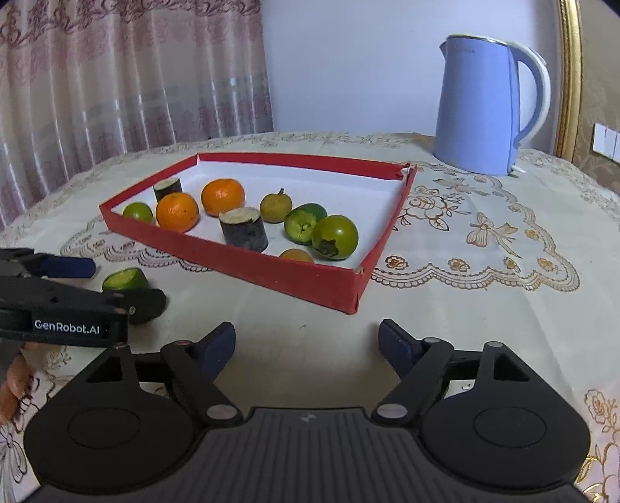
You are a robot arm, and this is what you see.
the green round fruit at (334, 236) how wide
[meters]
Looks like 0.033 m.

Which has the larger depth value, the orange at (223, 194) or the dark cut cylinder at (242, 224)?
The orange is further.

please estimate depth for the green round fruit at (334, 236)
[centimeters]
20.2 cm, roughly.

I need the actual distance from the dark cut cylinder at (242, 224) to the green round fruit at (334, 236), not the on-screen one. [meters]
Somewhere around 0.070 m.

